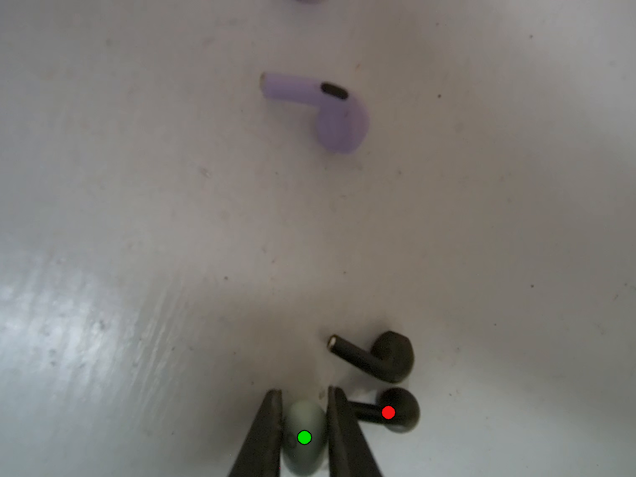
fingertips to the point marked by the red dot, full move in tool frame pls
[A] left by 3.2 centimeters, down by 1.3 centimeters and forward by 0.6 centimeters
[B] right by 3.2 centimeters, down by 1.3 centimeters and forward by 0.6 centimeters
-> B
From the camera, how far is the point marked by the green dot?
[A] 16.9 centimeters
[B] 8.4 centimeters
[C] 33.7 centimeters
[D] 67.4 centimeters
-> B
